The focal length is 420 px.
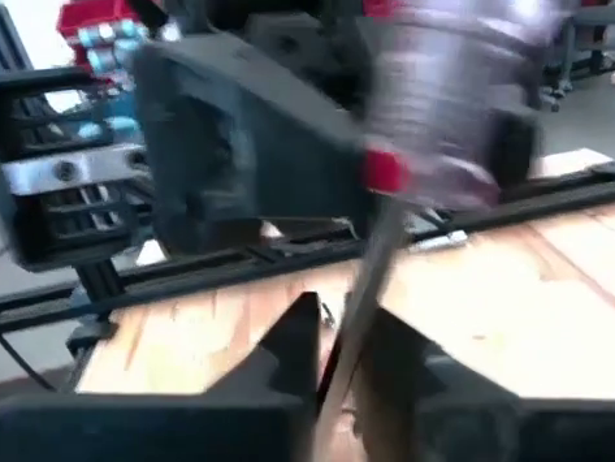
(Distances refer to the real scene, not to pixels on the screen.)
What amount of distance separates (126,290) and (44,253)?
449 mm

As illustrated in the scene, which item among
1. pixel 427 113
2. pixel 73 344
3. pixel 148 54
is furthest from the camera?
pixel 73 344

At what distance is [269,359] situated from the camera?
6.8 centimetres

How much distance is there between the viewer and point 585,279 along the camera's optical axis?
0.438m

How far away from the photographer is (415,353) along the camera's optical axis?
7.1 centimetres

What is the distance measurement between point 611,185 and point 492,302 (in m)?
0.287

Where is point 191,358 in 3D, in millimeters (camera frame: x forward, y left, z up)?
(432, 121, -133)

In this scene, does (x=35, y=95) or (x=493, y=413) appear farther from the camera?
(x=35, y=95)

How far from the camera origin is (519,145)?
0.215ft

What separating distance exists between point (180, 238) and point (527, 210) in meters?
0.540

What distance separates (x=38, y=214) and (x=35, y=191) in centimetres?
1.0

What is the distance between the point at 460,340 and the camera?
15.46 inches

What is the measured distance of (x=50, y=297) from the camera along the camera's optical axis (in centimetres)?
55.7

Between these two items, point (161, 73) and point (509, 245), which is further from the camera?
point (509, 245)

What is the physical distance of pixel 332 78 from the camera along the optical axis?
0.139 meters

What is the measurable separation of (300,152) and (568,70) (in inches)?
177.98

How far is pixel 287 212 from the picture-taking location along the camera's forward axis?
8.0 cm

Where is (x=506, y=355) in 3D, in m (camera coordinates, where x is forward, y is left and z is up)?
(0.367, -0.172, -0.108)

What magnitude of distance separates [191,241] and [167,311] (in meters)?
0.431

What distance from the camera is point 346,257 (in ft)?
1.780

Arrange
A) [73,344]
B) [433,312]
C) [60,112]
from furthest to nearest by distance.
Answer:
[73,344], [433,312], [60,112]

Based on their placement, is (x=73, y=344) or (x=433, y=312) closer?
(x=433, y=312)

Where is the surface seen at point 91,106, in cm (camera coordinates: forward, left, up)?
(12.7, 6.7, 3.9)
